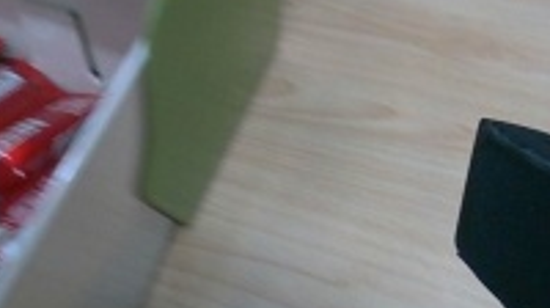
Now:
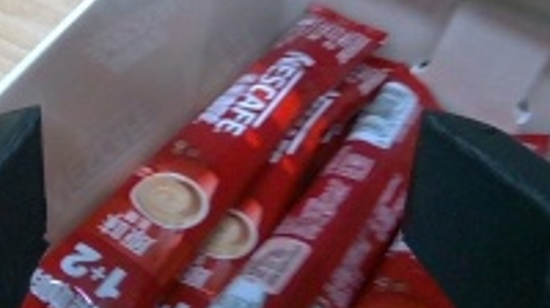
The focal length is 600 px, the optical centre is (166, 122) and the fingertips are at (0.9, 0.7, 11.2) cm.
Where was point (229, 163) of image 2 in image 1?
out of view
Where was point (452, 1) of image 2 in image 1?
[18, 8]
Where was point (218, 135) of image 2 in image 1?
out of view
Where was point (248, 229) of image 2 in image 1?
out of view
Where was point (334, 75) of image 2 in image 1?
out of view
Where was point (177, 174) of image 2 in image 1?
out of view
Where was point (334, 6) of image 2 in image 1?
out of view
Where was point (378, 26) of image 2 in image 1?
out of view
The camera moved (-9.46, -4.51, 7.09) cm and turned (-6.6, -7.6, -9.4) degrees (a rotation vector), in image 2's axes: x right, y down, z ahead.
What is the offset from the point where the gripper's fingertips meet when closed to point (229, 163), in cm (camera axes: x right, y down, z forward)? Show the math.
Same point in image 1: out of view, so can't triangulate
Depth ≈ 13.9 cm
Right of the camera = (x − centre x) × depth ÷ focal length = (229 − 166) × 13.9 ÷ 600 = 1.5 cm
Down from the camera = (y − centre y) × depth ÷ focal length = (163 − 122) × 13.9 ÷ 600 = 0.9 cm
Offset = (right, down, depth) − fingertips = (1.5, 0.9, 13.9) − (0.9, 0.7, 11.2) = (0.6, 0.2, 2.7) cm
Would closing now pinch that exact spot? no
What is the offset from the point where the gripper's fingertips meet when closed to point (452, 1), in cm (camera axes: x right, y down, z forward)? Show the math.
Same point in image 1: (18, 8)
Lens distortion: small
Corrected for the turn = (18, 8) rotated by (6.6, 7.6, 9.4) degrees = (123, -79)
Shift in x = 123 − 452 = -329 px
Pixels from centre = 123 − 166 = -43 px
Depth = (focal length × move right − pixels from centre × move ahead) ÷ shift = (600 × (-9.46) − (-43) × 7.09) ÷ (-329) = (-5676 − (-304.87)) ÷ (-329) = -5371.13 ÷ (-329) = 16.3 cm
Right of the camera = (x − centre x) × depth ÷ focal length = (452 − 166) × 16.3 ÷ 600 = 7.8 cm
Down from the camera = (y − centre y) × depth ÷ focal length = (1 − 122) × 16.3 ÷ 600 = -3.3 cm
Offset = (right, down, depth) − fingertips = (7.8, -3.3, 16.3) − (0.9, 0.7, 11.2) = (6.9, -4.0, 5.1) cm
Would closing now pinch that exact spot? no
